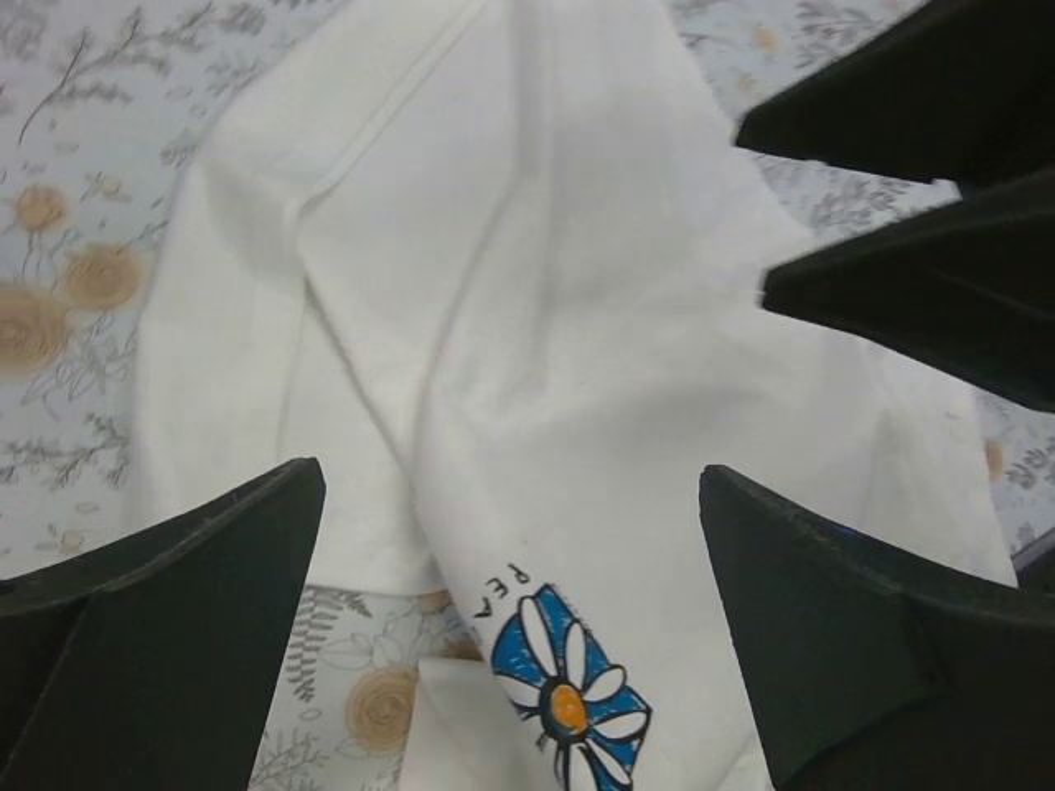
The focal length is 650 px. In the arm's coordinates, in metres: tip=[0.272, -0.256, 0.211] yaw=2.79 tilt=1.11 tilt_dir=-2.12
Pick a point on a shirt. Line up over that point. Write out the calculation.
Shirt: pixel (544, 297)
Spot straight below the gripper: (377, 505)
Offset right in the image ≈ 0.085 m
Offset up in the image ≈ 0.115 m
Image right, in the arm's axes = (cos(yaw), sin(yaw)) = (cos(2.79), sin(2.79)) = (-0.939, 0.344)
Image up, in the arm's axes = (-sin(yaw), cos(yaw)) = (-0.344, -0.939)
Move = offset right × image right + offset up × image up = 0.085 × (-0.939, 0.344) + 0.115 × (-0.344, -0.939) = (-0.119, -0.079) m
Goal = tip + move = (0.272, -0.256) + (-0.119, -0.079) = (0.153, -0.335) m
Length of the move = √((-0.119)² + (-0.079)²) = 0.143 m
Already lined up (within 0.02 m)? 0.143 ≥ 0.02, so no
